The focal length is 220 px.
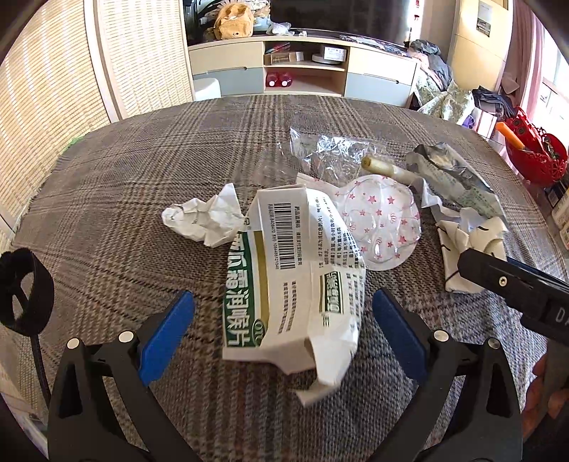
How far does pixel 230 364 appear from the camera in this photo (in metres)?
0.103

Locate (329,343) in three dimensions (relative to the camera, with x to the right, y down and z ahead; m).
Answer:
(0.017, 0.043, 0.073)

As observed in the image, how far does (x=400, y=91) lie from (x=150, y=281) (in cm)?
157.9

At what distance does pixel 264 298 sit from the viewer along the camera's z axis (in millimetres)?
110

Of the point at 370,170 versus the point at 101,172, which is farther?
the point at 101,172

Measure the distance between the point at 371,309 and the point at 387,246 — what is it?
46 millimetres

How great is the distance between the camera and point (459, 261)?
0.103m

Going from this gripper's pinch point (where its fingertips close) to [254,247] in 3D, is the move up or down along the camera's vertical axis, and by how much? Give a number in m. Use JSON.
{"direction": "up", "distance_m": 0.025}

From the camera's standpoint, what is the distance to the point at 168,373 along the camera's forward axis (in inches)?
3.74

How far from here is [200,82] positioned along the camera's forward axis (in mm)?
947

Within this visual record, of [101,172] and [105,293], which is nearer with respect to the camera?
[105,293]

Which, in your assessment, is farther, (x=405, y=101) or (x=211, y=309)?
(x=405, y=101)

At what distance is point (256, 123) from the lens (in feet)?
0.863

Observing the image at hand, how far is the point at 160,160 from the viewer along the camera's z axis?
218 millimetres

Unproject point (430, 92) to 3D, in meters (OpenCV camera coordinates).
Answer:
(0.967, -0.912, 1.000)

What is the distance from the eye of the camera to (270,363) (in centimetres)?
10.4

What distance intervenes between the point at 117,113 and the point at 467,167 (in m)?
0.740

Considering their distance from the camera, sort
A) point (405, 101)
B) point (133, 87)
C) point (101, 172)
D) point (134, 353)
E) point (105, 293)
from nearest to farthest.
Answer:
point (134, 353) < point (105, 293) < point (101, 172) < point (133, 87) < point (405, 101)

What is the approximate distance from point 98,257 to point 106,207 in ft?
0.216

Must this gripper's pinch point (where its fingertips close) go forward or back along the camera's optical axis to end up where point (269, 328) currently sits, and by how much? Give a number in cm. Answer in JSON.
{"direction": "back", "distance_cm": 2.9}

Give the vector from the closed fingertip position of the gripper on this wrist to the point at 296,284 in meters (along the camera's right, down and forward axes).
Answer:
(0.006, -0.006, -0.021)

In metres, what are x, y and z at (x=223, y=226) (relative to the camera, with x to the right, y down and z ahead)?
(-0.040, -0.001, 0.138)

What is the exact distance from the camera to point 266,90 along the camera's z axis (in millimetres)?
1178

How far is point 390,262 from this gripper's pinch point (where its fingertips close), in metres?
0.075

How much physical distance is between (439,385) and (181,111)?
433 mm

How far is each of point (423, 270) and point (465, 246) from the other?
0.126 feet

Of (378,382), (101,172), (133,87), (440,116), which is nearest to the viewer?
(378,382)
